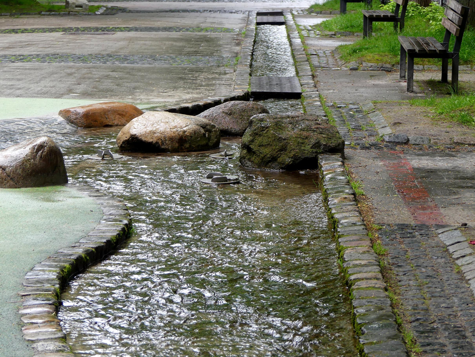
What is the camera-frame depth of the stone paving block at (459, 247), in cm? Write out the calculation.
Edge pixels: (448, 250), (468, 243)
True size parallel to the image plane ≈ 13.3 cm
Size in the image = √((468 − 448)² + (250 − 243)²) = 21 px
Focal length ≈ 1140 px
Distance from the camera = focal length × true size ÷ size in the image = 1140 × 13.3 ÷ 21 = 722.0 cm
